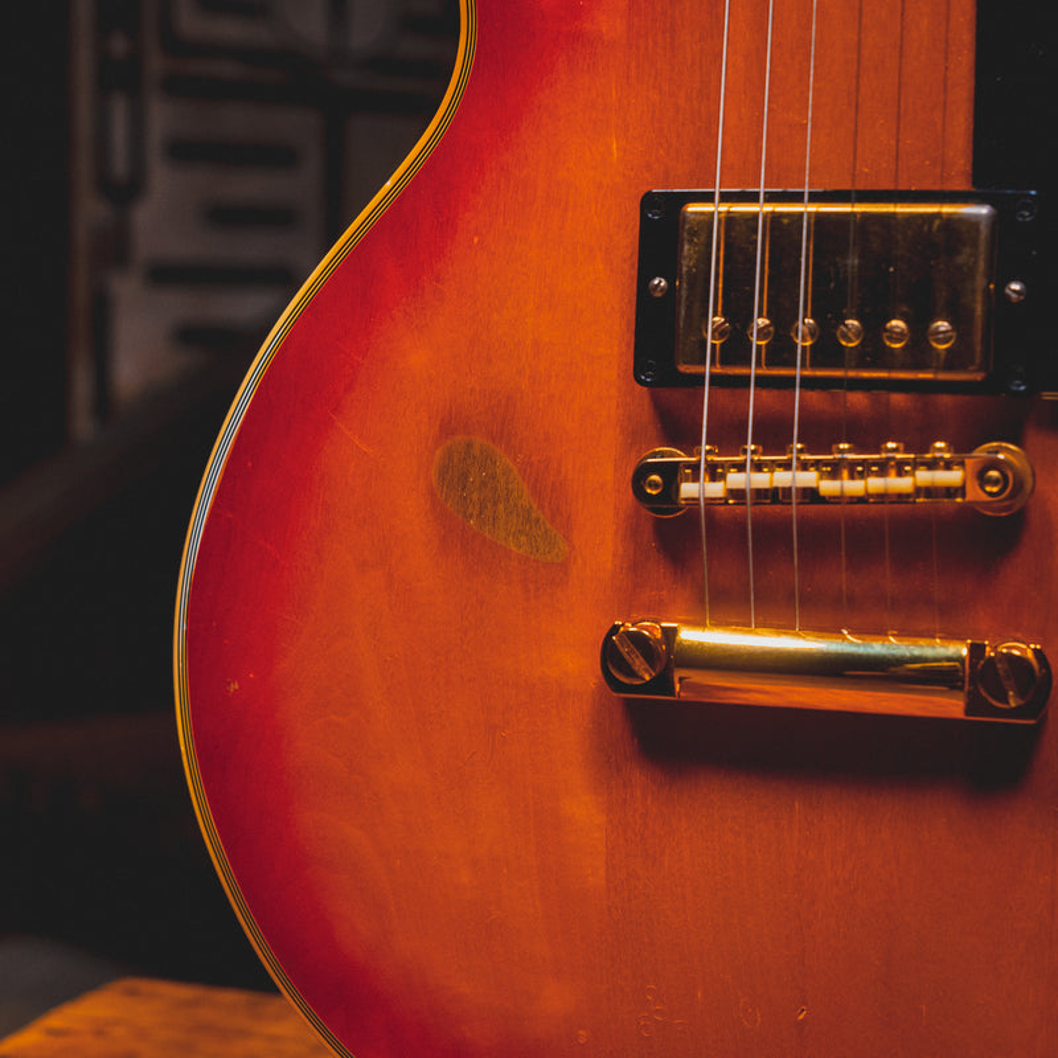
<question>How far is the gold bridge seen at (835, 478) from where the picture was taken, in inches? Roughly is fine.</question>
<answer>13 in.</answer>
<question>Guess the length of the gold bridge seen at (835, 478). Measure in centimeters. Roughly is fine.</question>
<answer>9 cm.</answer>
